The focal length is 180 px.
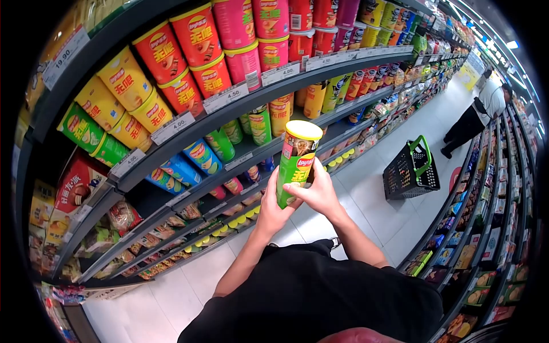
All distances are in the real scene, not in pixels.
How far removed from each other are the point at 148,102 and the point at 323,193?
38.6 cm

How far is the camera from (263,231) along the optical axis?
39.3cm

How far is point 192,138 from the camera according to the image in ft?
1.22

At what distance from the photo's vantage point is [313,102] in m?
0.58

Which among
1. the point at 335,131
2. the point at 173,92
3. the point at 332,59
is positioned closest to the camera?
the point at 173,92

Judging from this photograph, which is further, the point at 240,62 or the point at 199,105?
the point at 199,105

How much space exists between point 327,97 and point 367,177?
4.327 ft

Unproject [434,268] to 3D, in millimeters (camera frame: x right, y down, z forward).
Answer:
(1320, 783, 909)

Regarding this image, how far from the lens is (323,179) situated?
359 millimetres

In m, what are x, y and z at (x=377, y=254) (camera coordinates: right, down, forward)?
(0.244, 0.196, 0.368)

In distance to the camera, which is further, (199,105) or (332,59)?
(332,59)

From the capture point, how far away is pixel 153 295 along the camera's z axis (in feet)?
3.60

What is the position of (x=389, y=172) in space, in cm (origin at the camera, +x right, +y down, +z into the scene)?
(105.0, -5.1, 148.1)

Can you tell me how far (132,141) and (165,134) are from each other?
8.0cm

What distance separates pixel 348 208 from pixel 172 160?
1580 mm

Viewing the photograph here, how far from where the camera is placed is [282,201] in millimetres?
412

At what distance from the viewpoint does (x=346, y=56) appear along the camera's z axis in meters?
0.39

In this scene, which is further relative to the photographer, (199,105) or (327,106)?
(327,106)

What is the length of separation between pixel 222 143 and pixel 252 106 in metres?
0.18

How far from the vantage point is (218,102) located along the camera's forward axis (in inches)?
12.74

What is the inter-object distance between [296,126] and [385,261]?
0.40 metres

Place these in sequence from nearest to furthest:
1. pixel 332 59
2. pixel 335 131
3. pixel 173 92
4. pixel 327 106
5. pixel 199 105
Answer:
pixel 173 92 → pixel 199 105 → pixel 332 59 → pixel 327 106 → pixel 335 131

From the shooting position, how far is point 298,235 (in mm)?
1465
